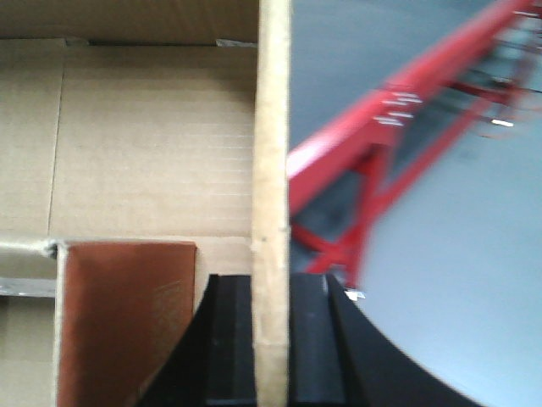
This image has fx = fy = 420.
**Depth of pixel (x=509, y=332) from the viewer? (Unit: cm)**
approx. 116.4 cm

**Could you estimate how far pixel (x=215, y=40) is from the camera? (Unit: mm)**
approx. 276 mm

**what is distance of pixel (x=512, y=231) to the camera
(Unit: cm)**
approx. 133.3 cm

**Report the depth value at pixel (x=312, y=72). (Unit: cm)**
approx. 88.9 cm

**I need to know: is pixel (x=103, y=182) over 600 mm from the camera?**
no

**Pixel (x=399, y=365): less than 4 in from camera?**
yes

